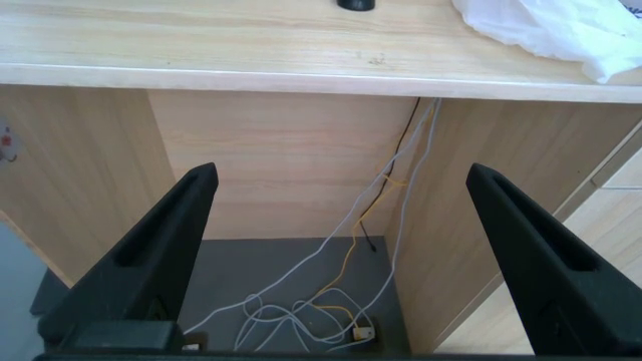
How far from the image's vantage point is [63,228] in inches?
21.56

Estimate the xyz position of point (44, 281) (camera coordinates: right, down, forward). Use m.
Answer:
(-0.885, 0.305, 1.077)

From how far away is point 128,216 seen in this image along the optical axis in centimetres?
73.3

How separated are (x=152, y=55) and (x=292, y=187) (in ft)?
2.542

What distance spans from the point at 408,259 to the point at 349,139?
17.07 inches

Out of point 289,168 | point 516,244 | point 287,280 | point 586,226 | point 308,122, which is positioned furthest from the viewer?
point 287,280

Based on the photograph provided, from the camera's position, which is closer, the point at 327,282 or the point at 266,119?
the point at 266,119

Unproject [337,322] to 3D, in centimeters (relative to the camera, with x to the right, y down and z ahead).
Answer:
(6.7, 44.3, 108.1)

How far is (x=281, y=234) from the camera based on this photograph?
1265 millimetres

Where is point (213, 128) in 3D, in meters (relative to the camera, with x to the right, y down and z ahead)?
(-0.279, -0.157, 0.889)

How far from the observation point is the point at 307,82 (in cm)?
31.8

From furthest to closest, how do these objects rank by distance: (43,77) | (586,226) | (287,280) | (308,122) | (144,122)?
(287,280), (308,122), (144,122), (586,226), (43,77)

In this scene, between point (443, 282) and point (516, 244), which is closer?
point (516, 244)

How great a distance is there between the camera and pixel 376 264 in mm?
1214

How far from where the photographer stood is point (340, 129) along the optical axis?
3.009ft

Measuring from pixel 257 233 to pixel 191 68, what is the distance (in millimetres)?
994

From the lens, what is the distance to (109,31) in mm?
339

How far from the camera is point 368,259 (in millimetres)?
1222

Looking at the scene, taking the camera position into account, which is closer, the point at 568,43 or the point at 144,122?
the point at 568,43

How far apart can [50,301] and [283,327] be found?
0.741 metres

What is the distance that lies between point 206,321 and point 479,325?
0.797 meters

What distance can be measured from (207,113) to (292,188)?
35.9cm

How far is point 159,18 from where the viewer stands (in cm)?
36.4
